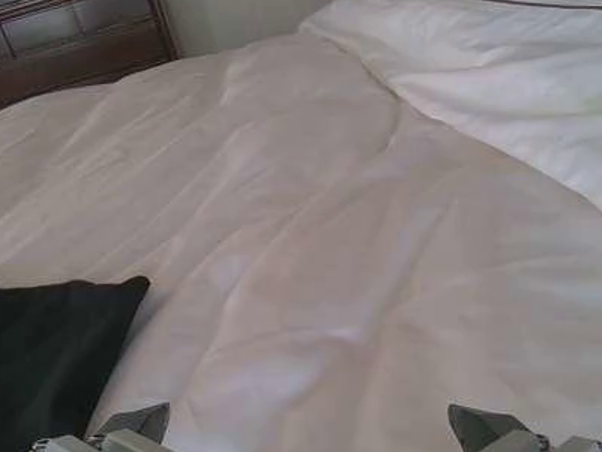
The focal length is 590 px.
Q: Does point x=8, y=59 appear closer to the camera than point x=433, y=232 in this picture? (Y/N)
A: N
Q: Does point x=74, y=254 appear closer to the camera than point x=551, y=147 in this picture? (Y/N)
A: N
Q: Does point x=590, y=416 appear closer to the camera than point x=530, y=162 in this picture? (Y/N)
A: Y
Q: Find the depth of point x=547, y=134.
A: 45.5 cm
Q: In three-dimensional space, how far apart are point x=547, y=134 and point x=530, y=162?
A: 2.4 cm
